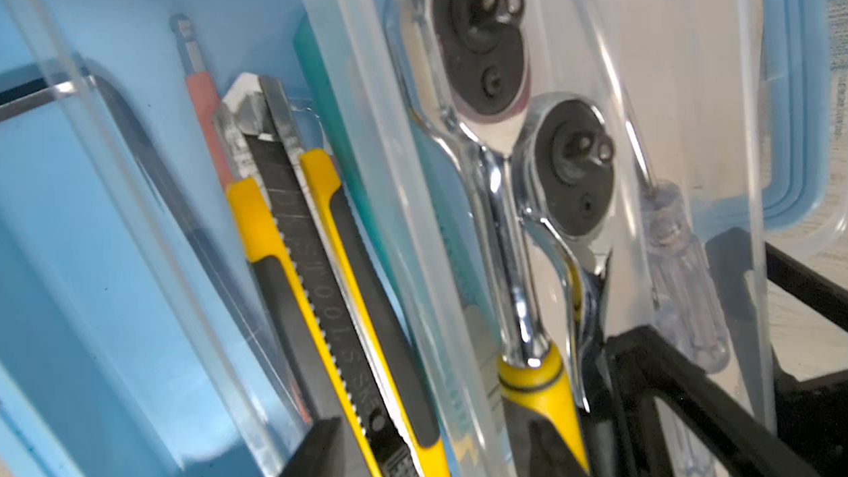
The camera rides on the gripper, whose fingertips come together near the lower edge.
### Looking at the image, is the yellow-and-black utility knife at (x=352, y=357) situated on the gripper's left or right?
[a] left [b] right
a

### Can you tell how far the yellow-and-black utility knife at (x=352, y=357) is from the camera?
[a] 3.0 cm [b] 6.3 cm [c] 13.4 cm [d] 1.4 cm
c

